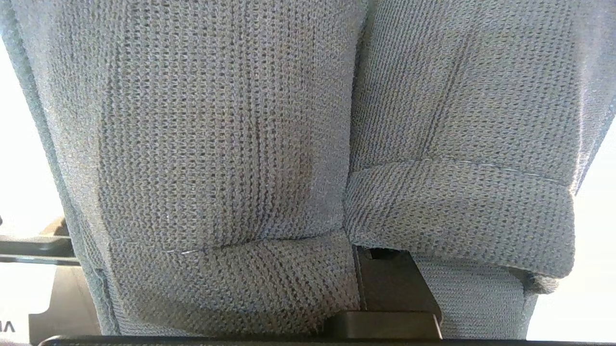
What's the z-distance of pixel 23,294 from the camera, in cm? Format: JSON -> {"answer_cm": 32.2}
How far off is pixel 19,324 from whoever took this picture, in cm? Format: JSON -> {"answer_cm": 32.8}
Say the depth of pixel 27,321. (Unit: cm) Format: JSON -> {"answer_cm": 32.8}
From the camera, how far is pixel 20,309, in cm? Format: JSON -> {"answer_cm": 32.5}
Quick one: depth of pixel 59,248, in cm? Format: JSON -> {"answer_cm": 33.5}
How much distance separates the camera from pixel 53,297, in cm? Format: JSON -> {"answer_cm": 32.3}
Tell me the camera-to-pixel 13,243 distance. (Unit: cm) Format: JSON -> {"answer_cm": 33.9}
